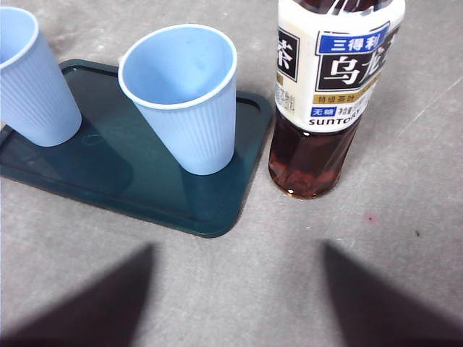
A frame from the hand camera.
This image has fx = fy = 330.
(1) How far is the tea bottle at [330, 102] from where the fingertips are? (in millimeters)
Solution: 106 mm
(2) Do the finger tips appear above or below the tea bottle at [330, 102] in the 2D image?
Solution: below
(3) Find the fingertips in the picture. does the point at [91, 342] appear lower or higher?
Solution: lower
